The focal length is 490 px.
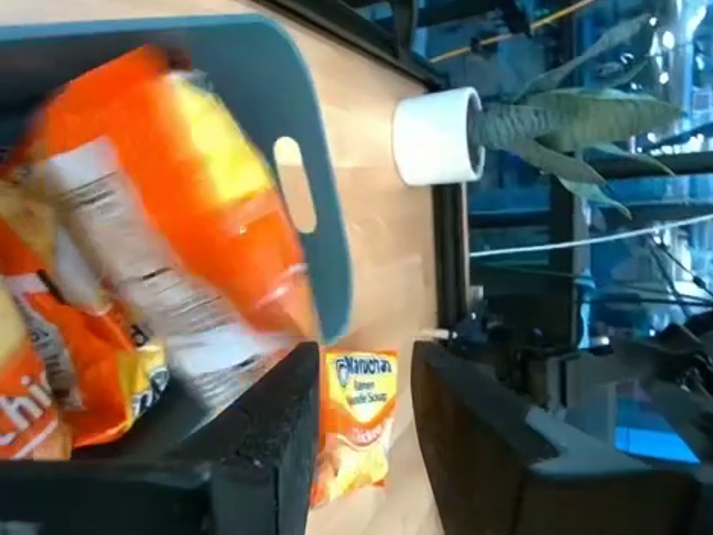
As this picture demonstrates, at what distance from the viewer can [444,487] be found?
0.085m

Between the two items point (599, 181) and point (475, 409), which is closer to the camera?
point (475, 409)

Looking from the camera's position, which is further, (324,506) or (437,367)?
(324,506)

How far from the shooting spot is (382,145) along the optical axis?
49.3 cm

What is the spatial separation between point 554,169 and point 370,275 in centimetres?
20.5

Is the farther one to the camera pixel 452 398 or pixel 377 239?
pixel 377 239

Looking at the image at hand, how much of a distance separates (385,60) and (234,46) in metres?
0.333

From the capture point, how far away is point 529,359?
24.44 inches

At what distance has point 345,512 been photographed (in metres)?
0.418

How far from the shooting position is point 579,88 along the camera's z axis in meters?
0.450

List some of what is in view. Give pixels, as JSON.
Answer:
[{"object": "orange packet", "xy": [169, 224]}]

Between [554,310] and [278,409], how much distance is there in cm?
107.3

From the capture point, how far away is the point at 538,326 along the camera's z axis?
1.055 m

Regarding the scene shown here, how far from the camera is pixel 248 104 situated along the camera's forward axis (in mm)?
213

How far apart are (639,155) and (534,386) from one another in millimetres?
805

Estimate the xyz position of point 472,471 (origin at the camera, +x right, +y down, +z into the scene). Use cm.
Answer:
(1.7, 3.1, 7.5)

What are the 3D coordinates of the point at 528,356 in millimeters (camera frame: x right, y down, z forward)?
(211, 110, 625)

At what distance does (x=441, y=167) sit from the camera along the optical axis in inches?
20.29
